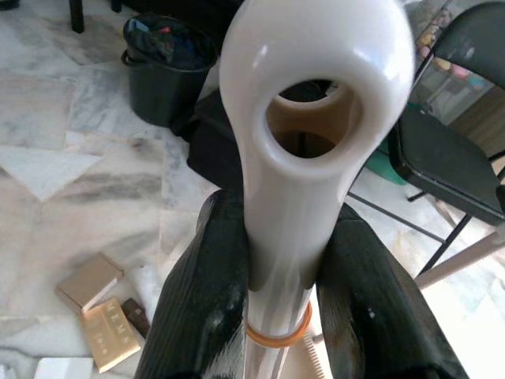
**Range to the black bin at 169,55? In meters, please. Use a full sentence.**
The black bin at 169,55 lies at roughly 0.913 meters from the camera.

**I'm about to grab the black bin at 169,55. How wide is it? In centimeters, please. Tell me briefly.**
Width-wise, the black bin at 169,55 comes in at 24.4 centimeters.

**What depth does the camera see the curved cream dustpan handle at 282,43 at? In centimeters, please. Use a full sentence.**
The curved cream dustpan handle at 282,43 lies at roughly 5.4 centimeters from the camera.

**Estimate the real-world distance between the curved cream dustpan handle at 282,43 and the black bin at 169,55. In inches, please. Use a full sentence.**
A string stretched from the curved cream dustpan handle at 282,43 to the black bin at 169,55 would measure 38.0 inches.

